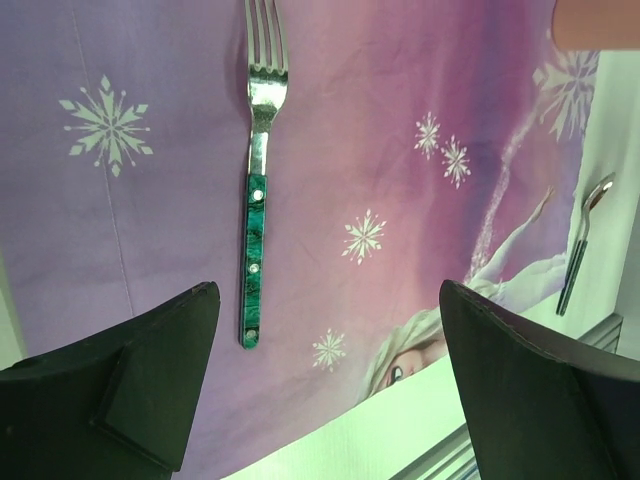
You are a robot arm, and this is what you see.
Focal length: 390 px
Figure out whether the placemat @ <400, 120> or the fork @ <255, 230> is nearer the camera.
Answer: the fork
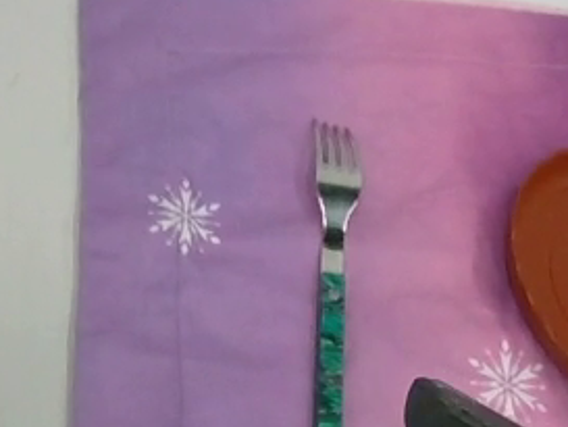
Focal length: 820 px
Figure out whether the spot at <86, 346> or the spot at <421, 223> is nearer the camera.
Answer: the spot at <86, 346>
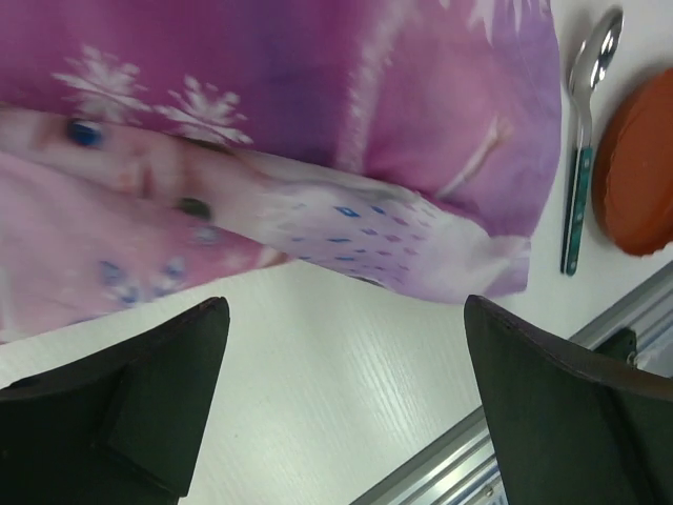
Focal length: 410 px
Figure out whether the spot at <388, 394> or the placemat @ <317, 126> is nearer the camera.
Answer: the placemat @ <317, 126>
